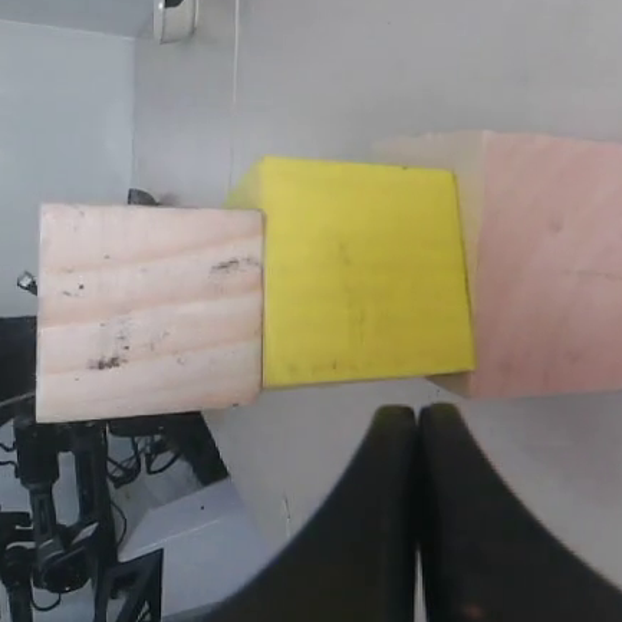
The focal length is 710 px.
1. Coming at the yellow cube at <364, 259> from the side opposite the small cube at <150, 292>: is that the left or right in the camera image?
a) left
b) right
b
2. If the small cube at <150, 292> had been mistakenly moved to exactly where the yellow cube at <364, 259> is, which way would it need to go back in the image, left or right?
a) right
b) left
b
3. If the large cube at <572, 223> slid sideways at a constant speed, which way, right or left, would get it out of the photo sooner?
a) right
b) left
a
